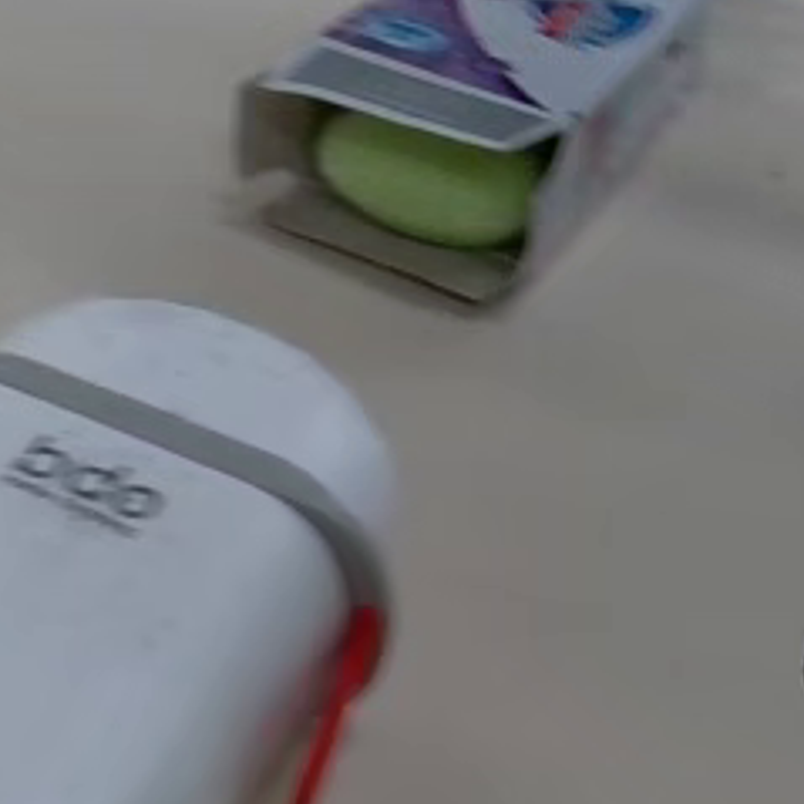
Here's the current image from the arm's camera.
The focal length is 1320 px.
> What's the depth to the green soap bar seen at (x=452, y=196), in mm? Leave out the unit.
265
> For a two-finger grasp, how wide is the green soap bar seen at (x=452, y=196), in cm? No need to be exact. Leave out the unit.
2
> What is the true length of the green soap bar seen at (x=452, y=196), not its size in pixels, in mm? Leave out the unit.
47
